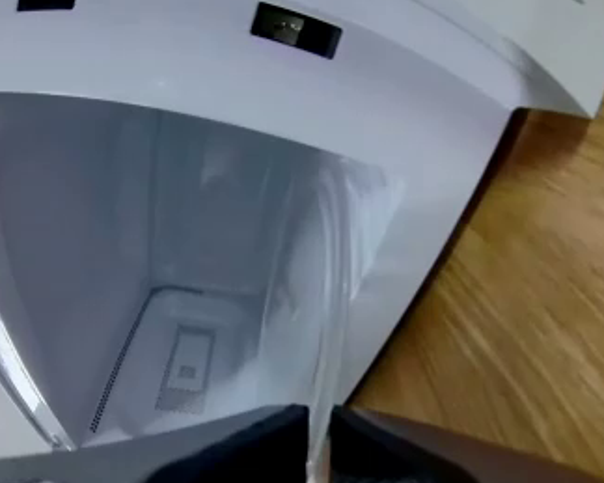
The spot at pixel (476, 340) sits 4.0 in from the camera.
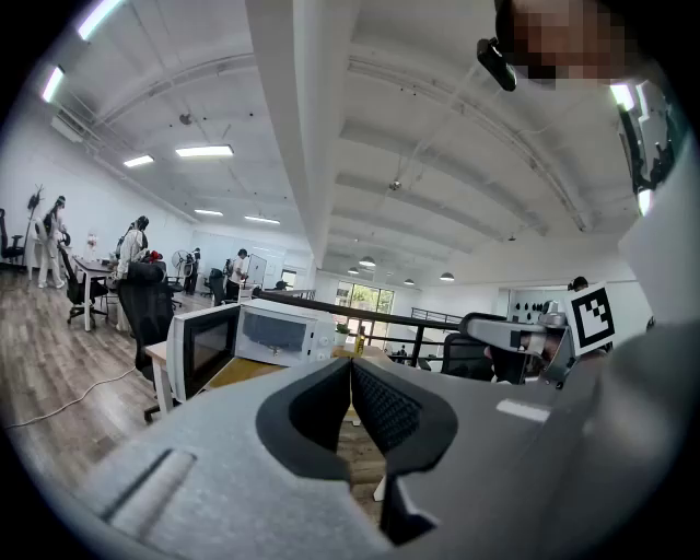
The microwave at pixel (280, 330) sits 26.5 in from the camera.
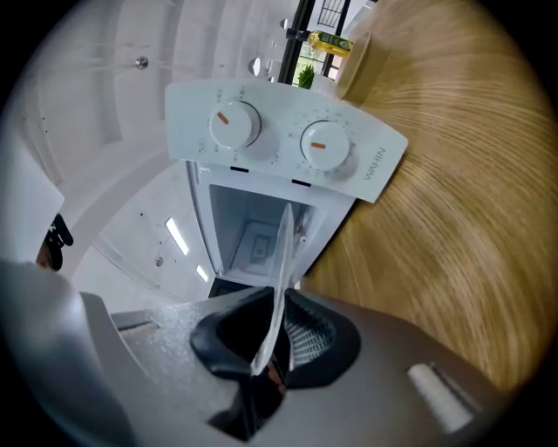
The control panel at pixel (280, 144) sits 4.0 in from the camera.
